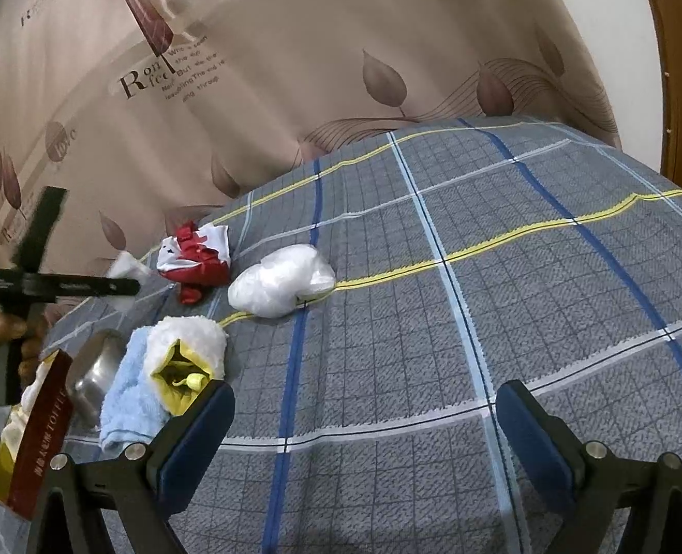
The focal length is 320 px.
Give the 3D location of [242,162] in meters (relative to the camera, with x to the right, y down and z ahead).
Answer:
(-0.145, -0.167, 0.431)

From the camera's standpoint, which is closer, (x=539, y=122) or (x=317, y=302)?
(x=317, y=302)

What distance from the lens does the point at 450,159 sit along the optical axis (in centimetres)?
30.0

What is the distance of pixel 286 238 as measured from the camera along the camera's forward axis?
31.9 centimetres

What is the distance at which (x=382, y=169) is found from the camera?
0.340m

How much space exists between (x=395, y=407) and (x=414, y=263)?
0.106 m

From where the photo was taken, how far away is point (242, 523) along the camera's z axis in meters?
0.114

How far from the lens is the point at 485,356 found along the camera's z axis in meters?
0.141

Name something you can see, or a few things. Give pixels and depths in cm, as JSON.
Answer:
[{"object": "plaid bed", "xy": [522, 302], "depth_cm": 15.3}]

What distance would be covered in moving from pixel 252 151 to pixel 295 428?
387 mm

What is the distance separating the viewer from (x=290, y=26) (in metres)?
0.316

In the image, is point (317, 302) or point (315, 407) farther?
point (317, 302)

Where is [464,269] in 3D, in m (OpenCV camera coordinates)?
(0.078, -0.005, 0.191)

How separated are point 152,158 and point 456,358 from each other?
50.6 cm

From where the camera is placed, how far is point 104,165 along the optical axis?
41.5 centimetres

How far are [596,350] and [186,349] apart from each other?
0.726ft

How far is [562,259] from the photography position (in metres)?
0.160

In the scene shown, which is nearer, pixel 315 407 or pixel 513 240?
pixel 315 407
